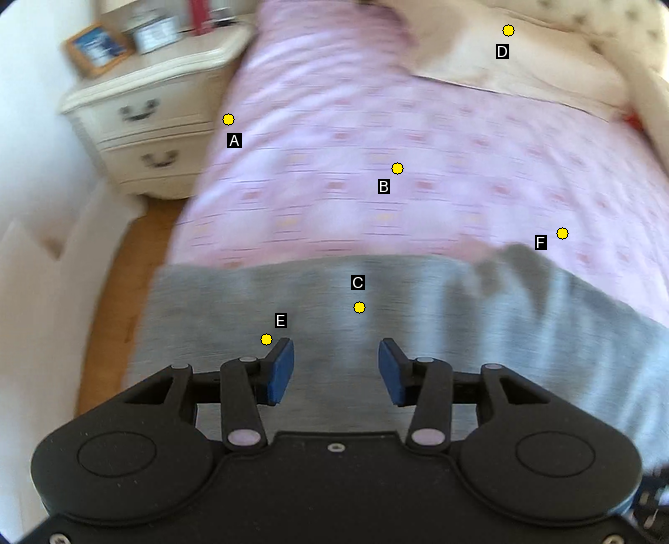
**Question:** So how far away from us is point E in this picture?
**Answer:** Around 19.0 cm.

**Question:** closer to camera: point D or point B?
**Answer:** Point B.

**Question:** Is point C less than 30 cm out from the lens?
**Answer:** Yes.

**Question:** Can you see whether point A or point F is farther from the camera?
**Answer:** Point A.

